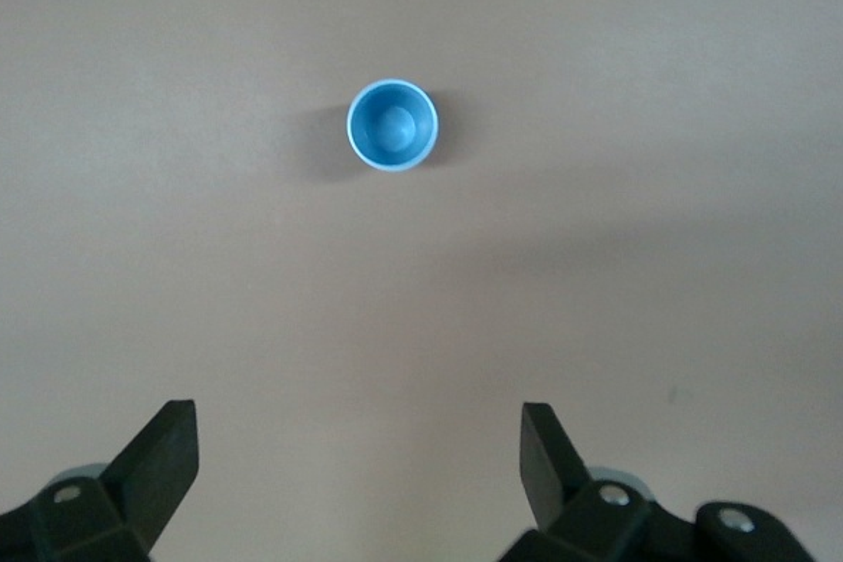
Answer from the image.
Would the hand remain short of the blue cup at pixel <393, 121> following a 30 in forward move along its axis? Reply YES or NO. NO
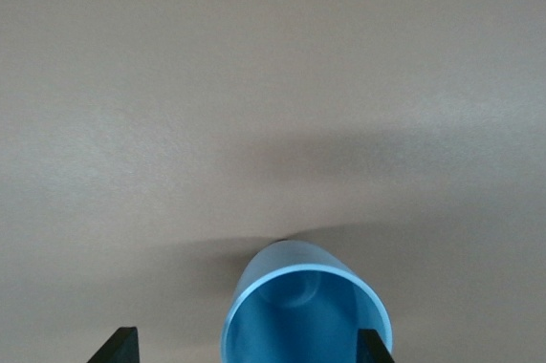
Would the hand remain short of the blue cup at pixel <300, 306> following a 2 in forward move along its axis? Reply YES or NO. YES
